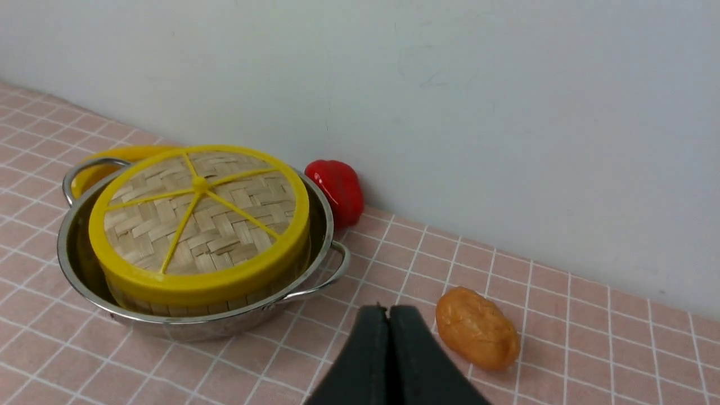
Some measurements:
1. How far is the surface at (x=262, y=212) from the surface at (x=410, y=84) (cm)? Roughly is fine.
23
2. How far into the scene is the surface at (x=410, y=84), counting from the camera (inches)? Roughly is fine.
24
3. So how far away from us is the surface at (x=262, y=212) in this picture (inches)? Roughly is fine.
21
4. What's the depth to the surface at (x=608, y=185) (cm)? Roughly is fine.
59
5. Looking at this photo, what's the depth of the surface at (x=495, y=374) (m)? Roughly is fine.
0.53
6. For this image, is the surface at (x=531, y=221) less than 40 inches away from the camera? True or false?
True
